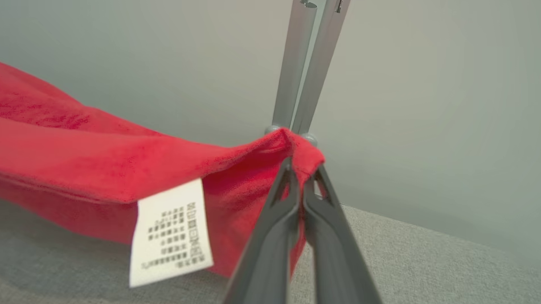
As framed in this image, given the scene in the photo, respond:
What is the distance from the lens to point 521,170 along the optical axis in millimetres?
485

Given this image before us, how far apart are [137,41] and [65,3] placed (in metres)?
0.140

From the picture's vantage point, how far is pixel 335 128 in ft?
1.771

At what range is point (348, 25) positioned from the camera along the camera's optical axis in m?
0.408

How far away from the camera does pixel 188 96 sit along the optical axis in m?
0.571

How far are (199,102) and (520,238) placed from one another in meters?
0.757

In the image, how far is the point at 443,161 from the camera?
0.522m

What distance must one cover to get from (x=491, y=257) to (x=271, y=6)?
0.429 metres

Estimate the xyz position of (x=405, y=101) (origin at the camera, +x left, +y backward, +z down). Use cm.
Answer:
(-23.0, -46.2, -8.7)

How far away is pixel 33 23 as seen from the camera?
540 mm

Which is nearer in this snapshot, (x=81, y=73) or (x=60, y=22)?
(x=60, y=22)

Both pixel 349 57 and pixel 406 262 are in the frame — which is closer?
pixel 406 262

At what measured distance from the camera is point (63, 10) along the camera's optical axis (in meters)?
0.507

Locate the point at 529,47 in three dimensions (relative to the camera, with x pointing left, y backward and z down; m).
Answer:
(-0.364, -0.353, -0.147)

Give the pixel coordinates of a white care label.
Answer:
(171, 234)

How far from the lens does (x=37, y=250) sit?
20.8 centimetres

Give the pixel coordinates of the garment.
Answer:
[41, 148]

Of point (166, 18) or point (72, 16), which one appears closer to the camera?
point (166, 18)

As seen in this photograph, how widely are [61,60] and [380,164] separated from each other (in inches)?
27.17
